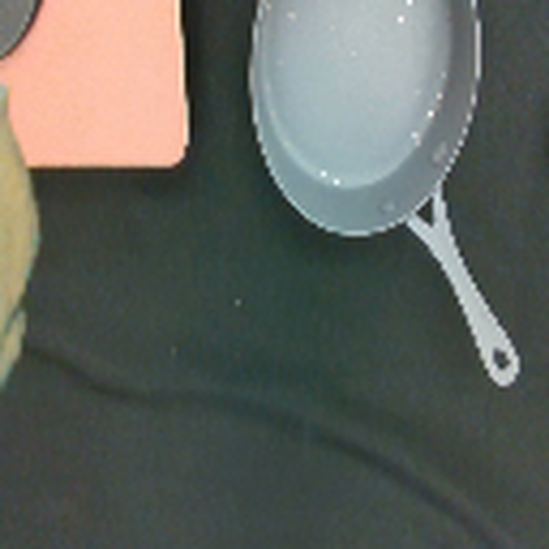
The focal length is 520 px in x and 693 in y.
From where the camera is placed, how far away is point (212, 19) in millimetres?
295

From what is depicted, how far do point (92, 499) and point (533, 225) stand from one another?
34.3cm

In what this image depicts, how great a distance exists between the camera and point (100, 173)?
1.048 ft

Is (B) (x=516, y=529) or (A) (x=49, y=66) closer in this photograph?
(A) (x=49, y=66)

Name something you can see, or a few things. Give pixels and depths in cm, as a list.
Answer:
- pink board [92,83]: 26.5 cm
- pan [362,109]: 31.1 cm

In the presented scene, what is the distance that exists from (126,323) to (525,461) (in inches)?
11.96

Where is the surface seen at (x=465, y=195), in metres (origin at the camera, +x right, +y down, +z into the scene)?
(0.122, -0.040, 0.335)

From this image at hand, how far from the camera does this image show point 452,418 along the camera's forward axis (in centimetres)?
38.4

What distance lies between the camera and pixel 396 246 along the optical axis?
0.342 meters

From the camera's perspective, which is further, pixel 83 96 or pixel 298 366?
pixel 298 366

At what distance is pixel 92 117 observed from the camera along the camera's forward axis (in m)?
0.269

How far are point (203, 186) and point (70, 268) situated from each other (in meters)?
0.095

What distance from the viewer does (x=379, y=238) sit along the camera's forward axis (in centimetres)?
33.9

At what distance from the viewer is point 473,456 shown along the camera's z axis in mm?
395

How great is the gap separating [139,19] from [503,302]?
266 millimetres

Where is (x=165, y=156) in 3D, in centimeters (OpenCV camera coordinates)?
(-5.7, -4.9, 27.5)

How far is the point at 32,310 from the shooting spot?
344 mm
